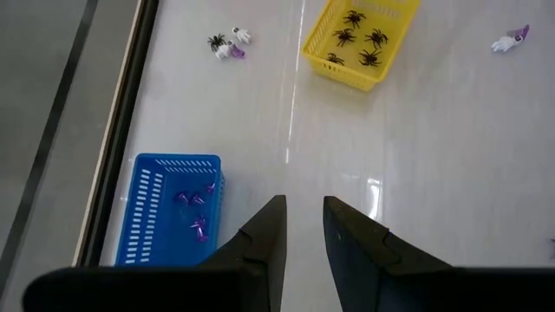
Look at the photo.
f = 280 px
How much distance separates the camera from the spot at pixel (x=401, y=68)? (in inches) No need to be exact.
16 inches.

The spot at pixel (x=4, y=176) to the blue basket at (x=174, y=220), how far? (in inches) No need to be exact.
65 inches.

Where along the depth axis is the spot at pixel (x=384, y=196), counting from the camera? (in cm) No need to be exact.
36 centimeters.

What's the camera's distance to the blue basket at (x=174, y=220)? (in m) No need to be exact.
0.38 meters.

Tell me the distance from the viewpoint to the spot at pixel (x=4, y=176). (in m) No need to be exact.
1.43 meters.

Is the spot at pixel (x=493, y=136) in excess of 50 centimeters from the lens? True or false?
False.

